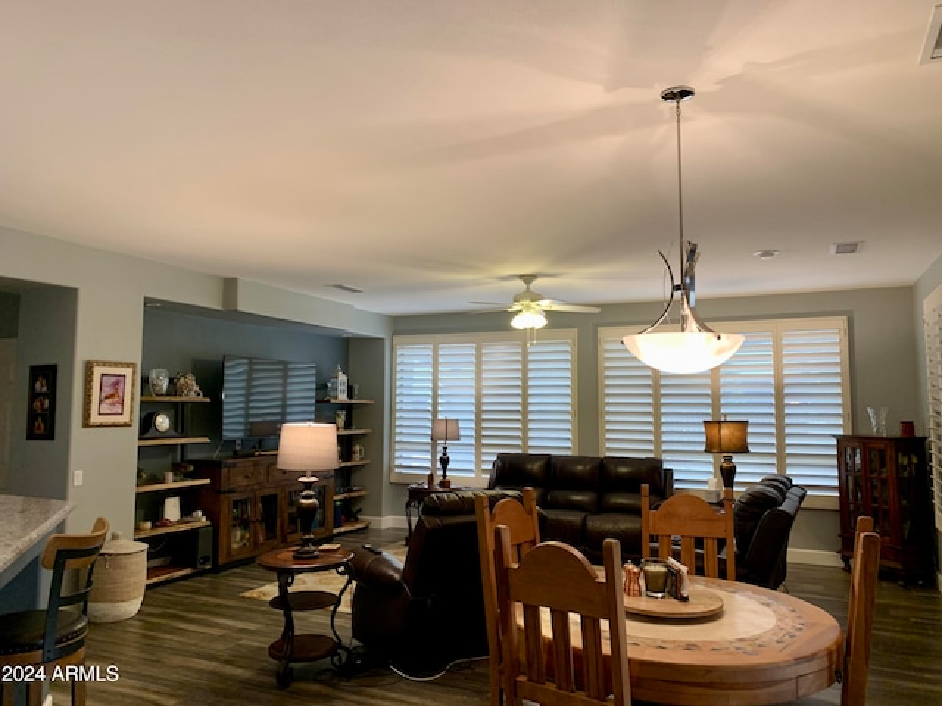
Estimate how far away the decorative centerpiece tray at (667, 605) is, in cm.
238.5
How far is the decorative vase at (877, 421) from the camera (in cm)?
621.5
